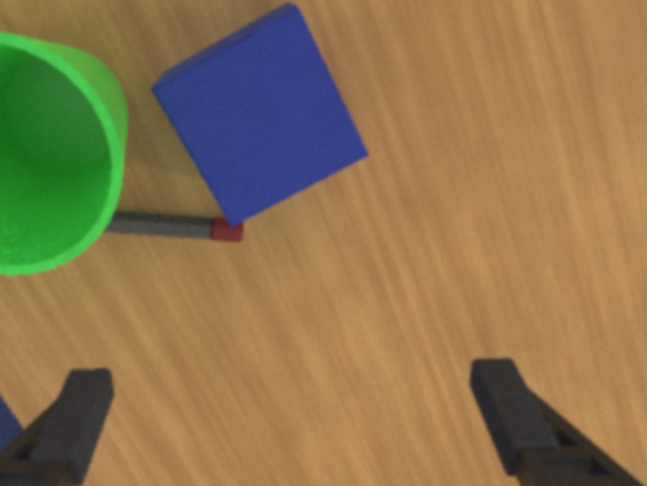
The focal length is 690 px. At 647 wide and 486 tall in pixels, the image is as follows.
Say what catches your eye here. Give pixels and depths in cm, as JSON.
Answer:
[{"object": "cube", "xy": [259, 115], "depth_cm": 23.2}]

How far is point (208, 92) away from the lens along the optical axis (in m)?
0.23

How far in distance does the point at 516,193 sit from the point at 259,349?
137mm

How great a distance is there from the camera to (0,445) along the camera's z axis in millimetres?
886

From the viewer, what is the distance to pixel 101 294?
0.30 meters

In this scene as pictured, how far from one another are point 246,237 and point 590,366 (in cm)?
18.4

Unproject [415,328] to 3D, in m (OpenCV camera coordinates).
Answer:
(0.044, 0.041, 0.330)

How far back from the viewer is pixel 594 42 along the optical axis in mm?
293

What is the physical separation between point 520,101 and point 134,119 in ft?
0.53

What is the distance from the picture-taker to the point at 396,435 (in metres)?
0.35

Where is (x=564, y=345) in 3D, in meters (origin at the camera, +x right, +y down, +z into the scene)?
(0.117, 0.050, 0.342)

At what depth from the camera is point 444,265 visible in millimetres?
320

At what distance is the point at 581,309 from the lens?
33.6cm

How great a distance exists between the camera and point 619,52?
0.30m
